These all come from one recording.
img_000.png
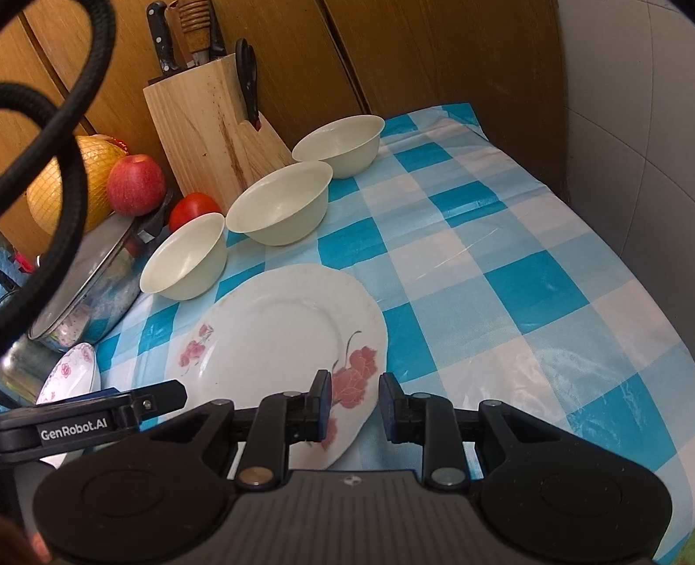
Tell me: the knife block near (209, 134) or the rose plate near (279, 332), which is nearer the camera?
the rose plate

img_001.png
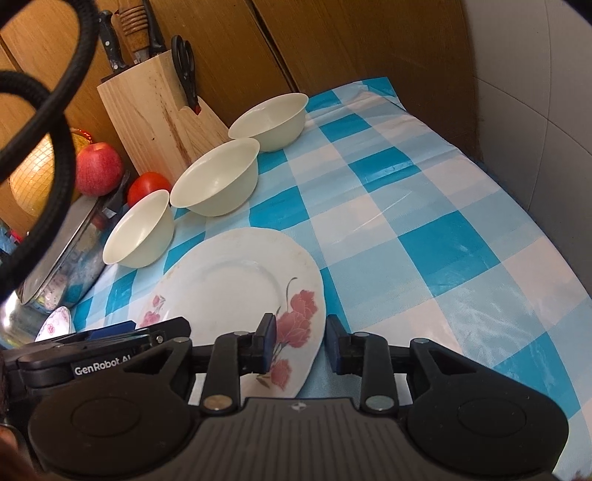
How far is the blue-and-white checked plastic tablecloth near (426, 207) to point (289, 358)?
151 millimeters

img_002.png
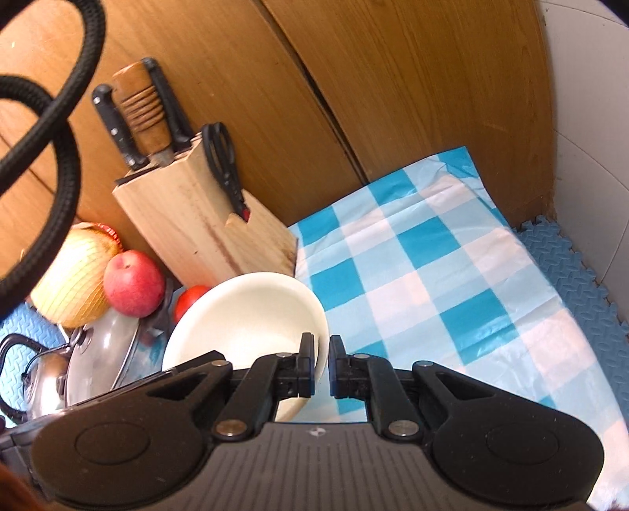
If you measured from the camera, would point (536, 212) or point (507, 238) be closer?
point (507, 238)

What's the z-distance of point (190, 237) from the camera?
304 millimeters

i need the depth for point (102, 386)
278 millimeters

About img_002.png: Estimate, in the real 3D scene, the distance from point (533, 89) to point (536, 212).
286 millimeters

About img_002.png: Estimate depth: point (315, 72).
268 millimeters

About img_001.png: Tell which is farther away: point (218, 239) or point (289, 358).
point (218, 239)

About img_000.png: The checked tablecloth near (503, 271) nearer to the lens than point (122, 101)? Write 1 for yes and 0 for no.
1

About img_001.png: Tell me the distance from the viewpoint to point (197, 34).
288 millimeters

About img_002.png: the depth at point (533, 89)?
285 millimeters

